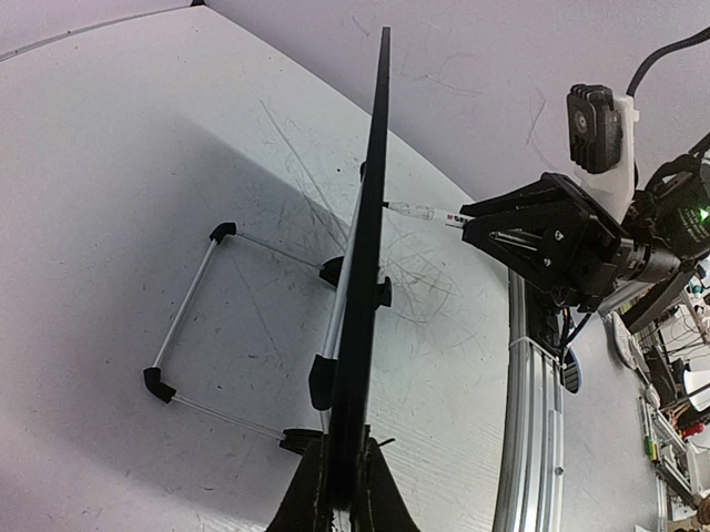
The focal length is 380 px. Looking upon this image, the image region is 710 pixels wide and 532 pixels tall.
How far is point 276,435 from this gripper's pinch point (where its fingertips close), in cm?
17.0

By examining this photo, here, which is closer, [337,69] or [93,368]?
[93,368]

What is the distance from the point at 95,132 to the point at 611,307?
0.942m

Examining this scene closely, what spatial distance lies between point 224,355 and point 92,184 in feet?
0.593

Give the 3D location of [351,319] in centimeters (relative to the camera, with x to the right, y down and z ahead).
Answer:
(0.1, 1.3, 8.2)

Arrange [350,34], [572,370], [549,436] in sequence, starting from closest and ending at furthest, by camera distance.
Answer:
1. [549,436]
2. [572,370]
3. [350,34]

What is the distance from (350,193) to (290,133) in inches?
4.24

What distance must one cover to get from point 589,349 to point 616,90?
466 mm

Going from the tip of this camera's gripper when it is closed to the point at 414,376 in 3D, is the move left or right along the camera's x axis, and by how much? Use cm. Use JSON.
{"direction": "right", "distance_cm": 6.4}

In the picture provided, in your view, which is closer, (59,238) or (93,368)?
(93,368)

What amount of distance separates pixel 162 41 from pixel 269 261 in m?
0.370

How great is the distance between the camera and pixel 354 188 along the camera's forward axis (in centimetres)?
45.6

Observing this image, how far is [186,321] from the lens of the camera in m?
0.252

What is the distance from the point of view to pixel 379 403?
11.85 inches

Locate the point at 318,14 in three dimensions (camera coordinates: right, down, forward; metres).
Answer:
(-0.046, -0.421, 0.558)

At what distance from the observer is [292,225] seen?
1.194 feet

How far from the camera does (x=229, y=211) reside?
32.9 cm

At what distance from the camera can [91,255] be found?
0.767 ft

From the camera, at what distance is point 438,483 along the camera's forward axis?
0.283 metres

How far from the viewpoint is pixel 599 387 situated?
542 mm

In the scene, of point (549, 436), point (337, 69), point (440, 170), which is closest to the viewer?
point (549, 436)

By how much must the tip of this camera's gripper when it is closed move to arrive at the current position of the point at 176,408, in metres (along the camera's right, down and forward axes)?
(-0.109, 0.044, 0.120)

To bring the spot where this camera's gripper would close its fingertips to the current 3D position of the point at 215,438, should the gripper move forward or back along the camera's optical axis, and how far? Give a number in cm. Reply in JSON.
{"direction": "forward", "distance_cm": 12.3}

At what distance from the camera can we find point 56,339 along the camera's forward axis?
189 mm

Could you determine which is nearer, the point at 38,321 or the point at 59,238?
the point at 38,321

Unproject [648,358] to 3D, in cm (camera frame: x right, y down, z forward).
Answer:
(88.6, 29.1, 83.3)
